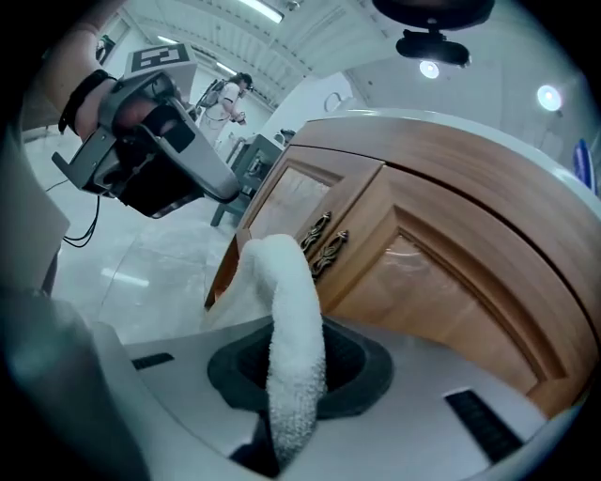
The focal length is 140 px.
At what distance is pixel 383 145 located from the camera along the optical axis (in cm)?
13.4

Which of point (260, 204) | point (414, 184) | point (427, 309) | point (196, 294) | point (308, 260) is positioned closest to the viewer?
point (427, 309)

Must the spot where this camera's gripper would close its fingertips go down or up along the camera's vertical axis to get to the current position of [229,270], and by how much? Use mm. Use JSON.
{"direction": "down", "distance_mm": 54}

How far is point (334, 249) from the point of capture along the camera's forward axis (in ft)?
0.46

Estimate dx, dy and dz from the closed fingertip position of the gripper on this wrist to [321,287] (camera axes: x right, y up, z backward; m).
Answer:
(0.026, 0.005, -0.034)

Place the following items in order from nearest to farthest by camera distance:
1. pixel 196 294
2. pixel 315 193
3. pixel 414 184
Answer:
pixel 414 184, pixel 315 193, pixel 196 294

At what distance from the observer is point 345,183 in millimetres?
160

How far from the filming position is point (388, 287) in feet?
0.34

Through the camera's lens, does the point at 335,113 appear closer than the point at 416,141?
No

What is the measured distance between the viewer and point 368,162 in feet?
0.47

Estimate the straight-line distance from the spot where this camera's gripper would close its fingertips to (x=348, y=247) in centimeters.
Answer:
7.3

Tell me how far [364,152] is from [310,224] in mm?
115

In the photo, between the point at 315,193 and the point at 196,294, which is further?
the point at 196,294

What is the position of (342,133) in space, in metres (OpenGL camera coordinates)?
(0.062, 0.173, -0.192)

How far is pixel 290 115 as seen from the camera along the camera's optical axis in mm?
2367

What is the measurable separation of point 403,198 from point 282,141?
264.6cm

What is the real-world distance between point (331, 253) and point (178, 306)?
0.66 meters

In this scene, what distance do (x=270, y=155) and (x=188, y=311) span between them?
108.2cm

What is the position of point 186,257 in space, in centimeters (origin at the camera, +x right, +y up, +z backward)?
(-64.3, -9.3, -64.8)

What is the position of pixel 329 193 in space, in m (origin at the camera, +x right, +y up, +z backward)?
(0.033, 0.060, -0.176)

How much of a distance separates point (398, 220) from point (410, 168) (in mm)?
55

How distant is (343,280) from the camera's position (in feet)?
0.42

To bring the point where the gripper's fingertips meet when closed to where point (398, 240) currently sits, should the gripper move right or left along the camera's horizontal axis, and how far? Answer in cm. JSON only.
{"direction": "right", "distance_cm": 8.6}

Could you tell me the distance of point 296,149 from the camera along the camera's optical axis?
287 mm

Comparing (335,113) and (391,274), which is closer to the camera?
(391,274)

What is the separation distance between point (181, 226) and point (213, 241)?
0.817ft

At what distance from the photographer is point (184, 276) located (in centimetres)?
55.9
